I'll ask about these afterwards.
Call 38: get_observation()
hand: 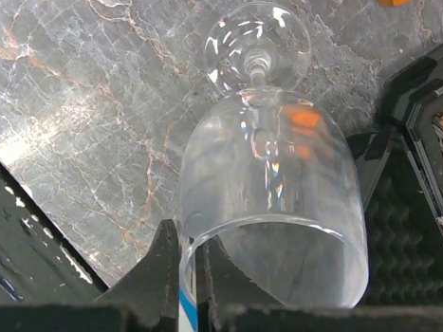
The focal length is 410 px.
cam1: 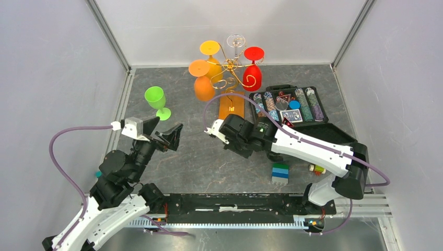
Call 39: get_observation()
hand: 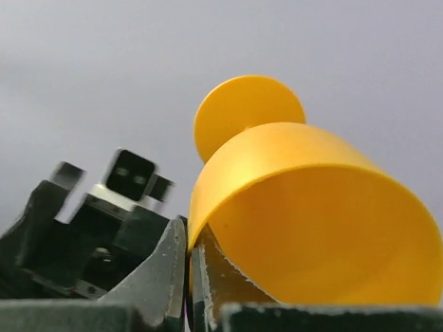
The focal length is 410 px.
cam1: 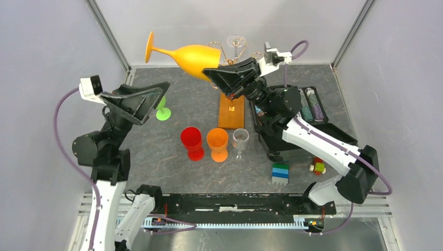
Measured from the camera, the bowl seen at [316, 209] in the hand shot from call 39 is 0.17 m away.
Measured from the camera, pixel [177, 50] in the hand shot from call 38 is 0.28 m away.
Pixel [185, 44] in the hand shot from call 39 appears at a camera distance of 0.68 m.
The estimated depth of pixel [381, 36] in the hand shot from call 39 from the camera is 0.69 m.
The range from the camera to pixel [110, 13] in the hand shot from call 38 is 0.26 m.
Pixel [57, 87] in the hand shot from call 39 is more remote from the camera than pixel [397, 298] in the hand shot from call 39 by 0.53 m.
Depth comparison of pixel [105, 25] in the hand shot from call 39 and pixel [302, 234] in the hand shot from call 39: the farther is pixel [105, 25] in the hand shot from call 39.
